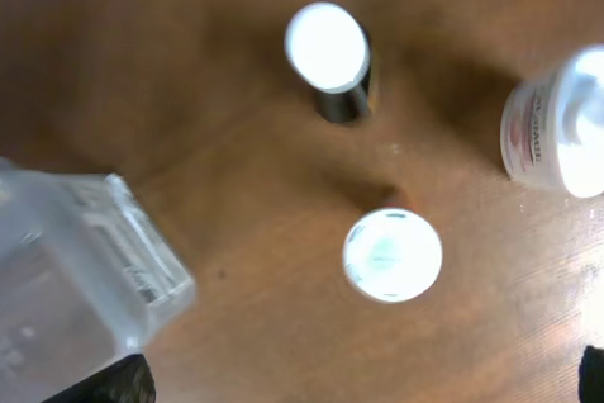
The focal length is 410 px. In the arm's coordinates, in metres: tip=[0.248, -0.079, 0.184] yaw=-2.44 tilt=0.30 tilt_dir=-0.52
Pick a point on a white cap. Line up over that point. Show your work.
White cap: pixel (326, 42)
Going straight down, the gripper lands at: (379, 235)
Error right in the image ≈ -0.018 m
Error up in the image ≈ 0.096 m
Image right, in the arm's axes = (cos(yaw), sin(yaw)) = (cos(-2.44), sin(-2.44)) = (-0.764, -0.645)
Image up, in the arm's axes = (-sin(yaw), cos(yaw)) = (0.645, -0.764)
Move = error right × image right + error up × image up = -0.018 × (-0.764, -0.645) + 0.096 × (0.645, -0.764) = (0.076, -0.062) m
New position = tip + move = (0.248, -0.079) + (0.076, -0.062) = (0.324, -0.141) m
Length of the move = √(0.076² + (-0.062)²) = 0.098 m
Lined up already (within 0.02 m)? 0.098 ≥ 0.02, so no
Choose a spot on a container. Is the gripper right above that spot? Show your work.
Container: pixel (62, 314)
Going straight down, the gripper lands at: (379, 235)
Error right in the image ≈ -0.250 m
Error up in the image ≈ -0.070 m
Image right, in the arm's axes = (cos(yaw), sin(yaw)) = (cos(-2.44), sin(-2.44)) = (-0.764, -0.645)
Image up, in the arm's axes = (-sin(yaw), cos(yaw)) = (0.645, -0.764)
Move = error right × image right + error up × image up = -0.250 × (-0.764, -0.645) + (-0.070) × (0.645, -0.764) = (0.146, 0.215) m
New position = tip + move = (0.248, -0.079) + (0.146, 0.215) = (0.394, 0.136) m
Length of the move = √(0.146² + 0.215²) = 0.260 m
Lined up (within 0.02 m)? 0.260 ≥ 0.02, so no
